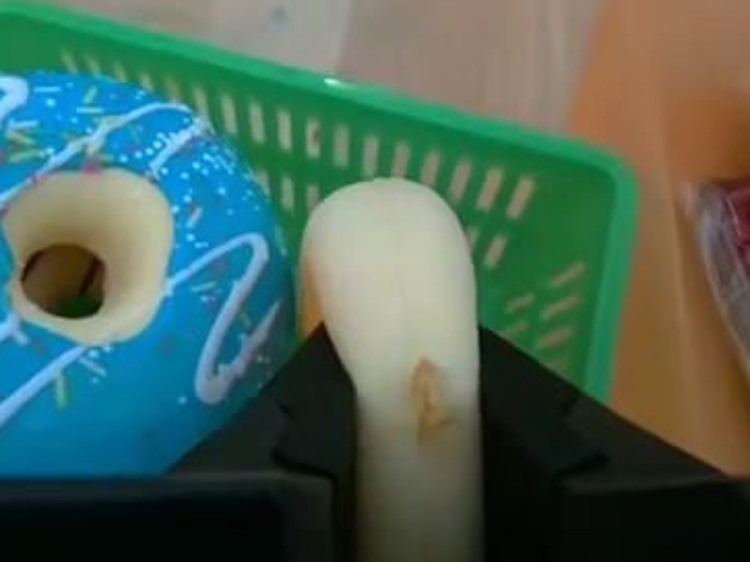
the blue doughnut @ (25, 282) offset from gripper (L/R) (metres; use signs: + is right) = -0.06
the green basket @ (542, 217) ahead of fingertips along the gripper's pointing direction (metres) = 0.04
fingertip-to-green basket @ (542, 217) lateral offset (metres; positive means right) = +0.04
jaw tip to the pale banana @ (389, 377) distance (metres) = 0.03
